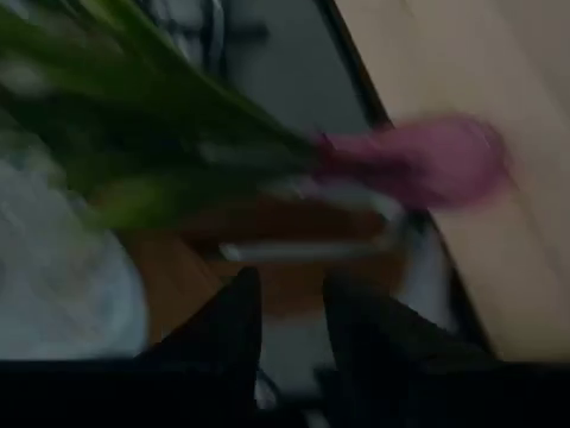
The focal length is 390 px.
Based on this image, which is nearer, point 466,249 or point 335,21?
point 466,249

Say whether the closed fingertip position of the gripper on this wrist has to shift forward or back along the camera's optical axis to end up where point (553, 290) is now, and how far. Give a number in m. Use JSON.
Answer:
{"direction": "forward", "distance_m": 0.138}

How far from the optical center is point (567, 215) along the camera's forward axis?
0.240 m

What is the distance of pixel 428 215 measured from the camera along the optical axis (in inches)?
12.42

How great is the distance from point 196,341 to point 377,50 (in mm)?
339

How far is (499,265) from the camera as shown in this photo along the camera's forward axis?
10.75 inches

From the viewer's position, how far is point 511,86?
0.260m

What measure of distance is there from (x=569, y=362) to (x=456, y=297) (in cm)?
7.4

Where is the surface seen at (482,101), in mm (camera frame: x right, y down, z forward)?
(136, -77, 274)

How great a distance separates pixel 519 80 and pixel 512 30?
3.3cm

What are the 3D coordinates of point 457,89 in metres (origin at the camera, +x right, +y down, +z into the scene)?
(0.125, -0.090, 0.288)

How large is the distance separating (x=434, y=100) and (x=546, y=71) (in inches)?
2.95

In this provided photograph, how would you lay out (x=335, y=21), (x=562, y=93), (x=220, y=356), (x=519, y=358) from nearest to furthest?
1. (x=220, y=356)
2. (x=562, y=93)
3. (x=519, y=358)
4. (x=335, y=21)

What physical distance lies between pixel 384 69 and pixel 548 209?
0.560ft

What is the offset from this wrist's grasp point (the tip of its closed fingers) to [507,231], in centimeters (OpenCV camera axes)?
(14.6, -0.7, 15.8)

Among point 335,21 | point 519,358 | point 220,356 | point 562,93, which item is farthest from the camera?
point 335,21

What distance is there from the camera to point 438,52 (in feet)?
0.975

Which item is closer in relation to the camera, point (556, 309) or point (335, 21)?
point (556, 309)

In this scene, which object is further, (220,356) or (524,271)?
(524,271)

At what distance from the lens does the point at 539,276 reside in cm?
25.4

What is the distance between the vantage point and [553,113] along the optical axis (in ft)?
0.793

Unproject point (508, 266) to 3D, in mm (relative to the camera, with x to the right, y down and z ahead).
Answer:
(150, 36, 268)

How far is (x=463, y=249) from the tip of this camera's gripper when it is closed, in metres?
0.223

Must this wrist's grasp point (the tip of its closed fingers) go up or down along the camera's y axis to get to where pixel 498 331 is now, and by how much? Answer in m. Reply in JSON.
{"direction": "down", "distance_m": 0.062}

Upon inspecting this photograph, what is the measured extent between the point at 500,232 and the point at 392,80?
15.0 cm

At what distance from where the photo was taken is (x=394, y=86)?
0.331m

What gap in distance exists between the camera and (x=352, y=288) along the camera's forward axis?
89 mm
